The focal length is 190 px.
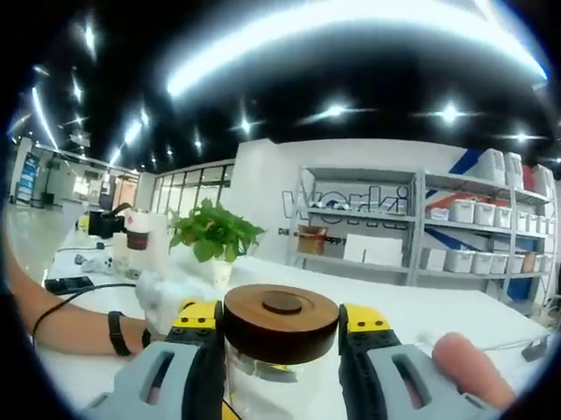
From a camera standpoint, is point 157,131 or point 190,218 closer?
point 190,218

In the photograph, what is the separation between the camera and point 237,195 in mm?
3450

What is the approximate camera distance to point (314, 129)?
2.964 metres

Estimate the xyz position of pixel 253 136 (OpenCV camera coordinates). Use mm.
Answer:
(-680, -1579, 3433)

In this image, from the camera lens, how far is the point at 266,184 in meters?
3.269

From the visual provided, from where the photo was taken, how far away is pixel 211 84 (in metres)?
2.030

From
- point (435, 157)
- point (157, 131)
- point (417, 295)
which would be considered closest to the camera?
point (417, 295)

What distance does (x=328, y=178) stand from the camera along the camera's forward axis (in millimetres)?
2640

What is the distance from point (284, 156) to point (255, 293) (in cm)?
331.6

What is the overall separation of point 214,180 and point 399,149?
4.386 meters

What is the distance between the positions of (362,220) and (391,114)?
1.669 metres

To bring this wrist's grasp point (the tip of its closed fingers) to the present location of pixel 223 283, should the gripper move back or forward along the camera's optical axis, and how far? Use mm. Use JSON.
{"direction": "forward", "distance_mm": 434}

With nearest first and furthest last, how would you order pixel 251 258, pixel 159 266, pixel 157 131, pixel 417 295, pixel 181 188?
pixel 159 266
pixel 417 295
pixel 251 258
pixel 157 131
pixel 181 188

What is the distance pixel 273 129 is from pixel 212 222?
9.817 feet

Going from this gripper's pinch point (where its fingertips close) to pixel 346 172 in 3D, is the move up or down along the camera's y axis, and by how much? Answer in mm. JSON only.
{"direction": "up", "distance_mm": 597}

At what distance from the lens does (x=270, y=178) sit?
3.292 meters

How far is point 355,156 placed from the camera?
8.528 feet

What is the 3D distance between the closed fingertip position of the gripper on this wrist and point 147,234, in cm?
51.1

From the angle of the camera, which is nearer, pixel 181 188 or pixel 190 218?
pixel 190 218

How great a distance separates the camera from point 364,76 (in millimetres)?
1677

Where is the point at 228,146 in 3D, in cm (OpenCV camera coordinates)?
(-137.4, -158.6, 393.8)

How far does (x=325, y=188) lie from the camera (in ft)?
9.019

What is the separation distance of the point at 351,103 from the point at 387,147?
833 millimetres

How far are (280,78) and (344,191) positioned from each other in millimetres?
1844

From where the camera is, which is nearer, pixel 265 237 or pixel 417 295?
pixel 417 295

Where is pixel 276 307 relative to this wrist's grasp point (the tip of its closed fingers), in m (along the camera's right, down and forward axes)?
(-0.018, -0.003, -0.033)

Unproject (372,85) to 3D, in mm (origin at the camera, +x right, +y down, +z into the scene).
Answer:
(1085, -1677, 1783)
